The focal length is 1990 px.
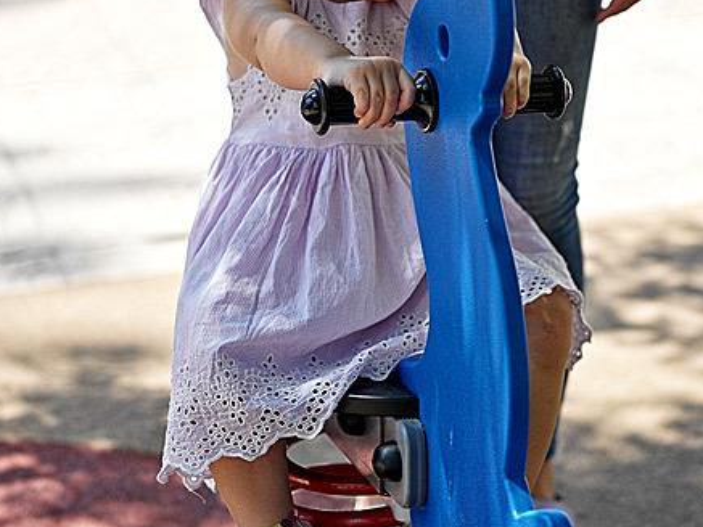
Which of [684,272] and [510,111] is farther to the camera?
[684,272]

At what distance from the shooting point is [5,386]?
4447 millimetres

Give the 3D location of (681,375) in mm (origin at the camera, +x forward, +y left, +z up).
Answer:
(4400, -733, -249)

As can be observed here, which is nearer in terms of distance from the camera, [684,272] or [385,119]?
[385,119]

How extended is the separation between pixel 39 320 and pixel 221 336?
2.28 meters

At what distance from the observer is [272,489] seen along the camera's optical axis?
103 inches

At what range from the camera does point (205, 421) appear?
8.45 ft

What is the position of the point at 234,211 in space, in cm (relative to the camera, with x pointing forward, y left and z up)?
(269, 16, 7)

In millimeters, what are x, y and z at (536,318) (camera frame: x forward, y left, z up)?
(2636, -246, -74)

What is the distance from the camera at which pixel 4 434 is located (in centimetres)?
420

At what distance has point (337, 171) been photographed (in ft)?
8.74

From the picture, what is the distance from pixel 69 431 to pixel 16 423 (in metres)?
0.13

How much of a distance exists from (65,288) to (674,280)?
1.52 metres

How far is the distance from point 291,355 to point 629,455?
158 cm

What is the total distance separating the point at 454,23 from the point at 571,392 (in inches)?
86.5

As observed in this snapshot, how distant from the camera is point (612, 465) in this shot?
4.00 meters

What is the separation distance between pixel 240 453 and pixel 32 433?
1726 mm

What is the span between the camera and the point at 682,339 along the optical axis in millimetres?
4577

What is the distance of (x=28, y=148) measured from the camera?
19.9ft

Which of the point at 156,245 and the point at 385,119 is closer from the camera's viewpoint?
the point at 385,119

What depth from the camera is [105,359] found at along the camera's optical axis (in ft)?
15.0
